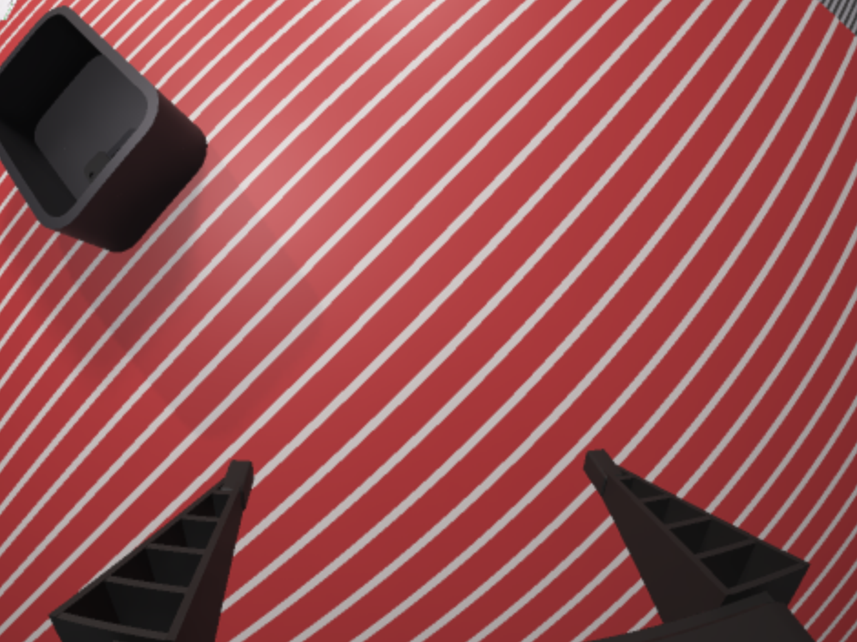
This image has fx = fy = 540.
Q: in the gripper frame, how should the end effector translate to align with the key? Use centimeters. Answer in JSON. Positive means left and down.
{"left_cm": 17.7, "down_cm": -8.6}

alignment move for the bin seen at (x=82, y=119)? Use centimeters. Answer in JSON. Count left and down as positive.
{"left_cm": 20.4, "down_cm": -11.4}

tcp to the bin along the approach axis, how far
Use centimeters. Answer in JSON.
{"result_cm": 21.0}

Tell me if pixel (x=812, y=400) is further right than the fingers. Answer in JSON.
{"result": true}

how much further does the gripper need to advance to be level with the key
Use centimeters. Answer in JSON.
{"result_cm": 19.0}

